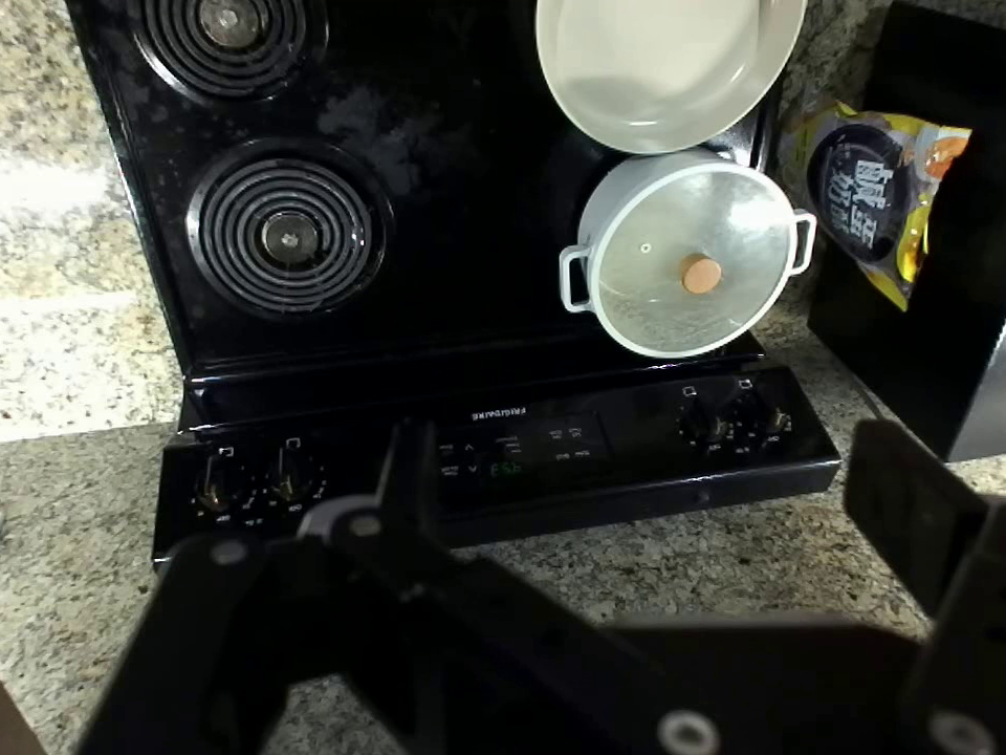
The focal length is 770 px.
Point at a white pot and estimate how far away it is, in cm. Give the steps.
Position in the image: (681, 206)
Endpoints: (626, 347), (741, 166)
Apparent size = sqrt((741 - 626)**2 + (347 - 166)**2) = 214 px
Actual size ~ 22.8 cm
Distance from the camera = focal length * actual size / apparent size = 770 * 22.8 / 214 = 82.0 cm
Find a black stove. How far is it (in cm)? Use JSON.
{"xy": [359, 166], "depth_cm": 83.0}
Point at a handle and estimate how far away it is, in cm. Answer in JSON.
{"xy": [574, 253], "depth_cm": 82.2}
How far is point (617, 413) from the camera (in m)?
0.949
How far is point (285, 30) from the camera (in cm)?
74.4
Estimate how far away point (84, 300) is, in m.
0.916
